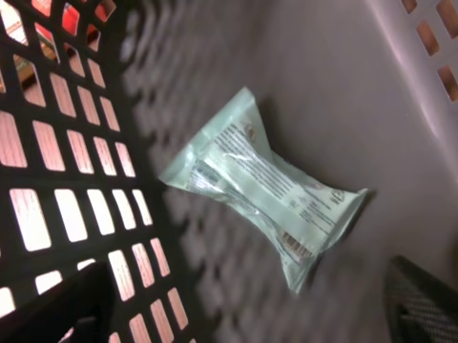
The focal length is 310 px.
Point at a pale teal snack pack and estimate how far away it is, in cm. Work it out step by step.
Pixel: (260, 194)
Endpoints: (199, 130), (334, 244)
Size in pixels = √((334 - 199)² + (244 - 130)²) = 177 px
True size ≈ 13.2 cm
Depth = focal length · true size / size in pixels = 310 · 13.2 / 177 = 23.1 cm
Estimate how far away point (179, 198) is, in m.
0.25
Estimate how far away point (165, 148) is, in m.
0.25
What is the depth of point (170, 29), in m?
0.26
